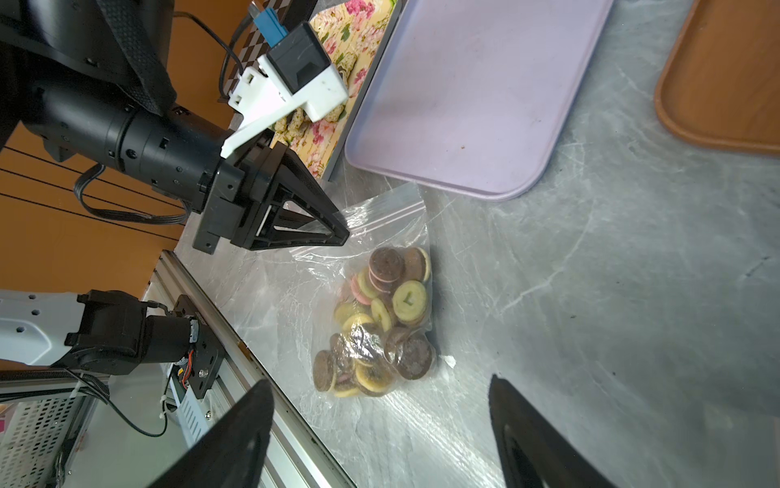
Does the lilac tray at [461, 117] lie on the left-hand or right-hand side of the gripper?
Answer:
For the lilac tray at [461, 117], it's right.
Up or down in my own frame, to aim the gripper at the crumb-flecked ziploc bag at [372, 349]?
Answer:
It's down.
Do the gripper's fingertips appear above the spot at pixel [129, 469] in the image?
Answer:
Yes.
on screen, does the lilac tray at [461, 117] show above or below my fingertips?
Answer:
In the photo, the lilac tray at [461, 117] is above the fingertips.
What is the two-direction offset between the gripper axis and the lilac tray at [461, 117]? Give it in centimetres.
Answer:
It's 7.4 cm to the right and 6.7 cm up.
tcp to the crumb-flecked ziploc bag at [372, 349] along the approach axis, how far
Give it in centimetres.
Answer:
About 8.8 cm along the axis.
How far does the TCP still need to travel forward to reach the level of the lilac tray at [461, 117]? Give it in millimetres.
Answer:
The lilac tray at [461, 117] is 218 mm ahead.
